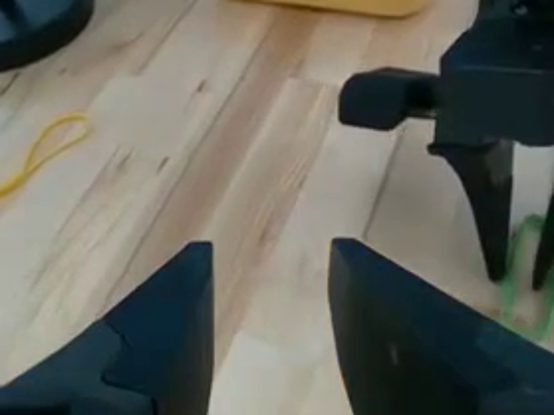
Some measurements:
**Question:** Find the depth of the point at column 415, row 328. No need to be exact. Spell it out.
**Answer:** Eight centimetres

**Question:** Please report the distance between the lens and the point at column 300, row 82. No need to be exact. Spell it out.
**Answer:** Forty-six centimetres

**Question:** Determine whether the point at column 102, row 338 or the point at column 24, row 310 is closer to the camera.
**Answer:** The point at column 102, row 338

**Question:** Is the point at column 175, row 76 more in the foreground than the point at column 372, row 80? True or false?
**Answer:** False

